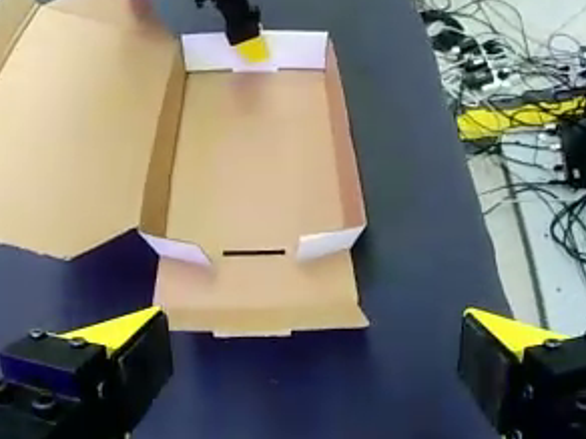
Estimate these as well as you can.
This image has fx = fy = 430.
Please tell me whether the surface at <21, 303> or the surface at <408, 311> is farther from the camera.
1) the surface at <21, 303>
2) the surface at <408, 311>
-> 1)
What's the camera's distance to the surface at <374, 301>?
1) 31.3 centimetres
2) 66.9 centimetres
-> 1)
Is the surface at <316, 113> less than 28 centimetres away from where the picture was taken?
1) No
2) Yes
-> 1)
What is the depth value of the surface at <504, 299>?
1) 29.2 centimetres
2) 14.7 centimetres
-> 1)
What depth does the camera see the surface at <454, 73> at?
1) 484.1 centimetres
2) 955.5 centimetres
3) 124.3 centimetres
4) 245.3 centimetres
-> 3)
